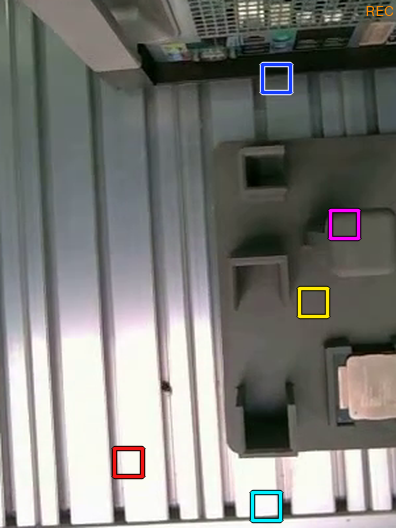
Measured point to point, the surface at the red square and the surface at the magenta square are 26 centimetres apart.
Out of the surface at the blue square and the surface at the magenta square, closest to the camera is the surface at the magenta square.
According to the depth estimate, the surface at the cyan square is 39 centimetres from the camera.
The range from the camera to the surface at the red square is 39 centimetres.
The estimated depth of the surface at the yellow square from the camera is 36 centimetres.
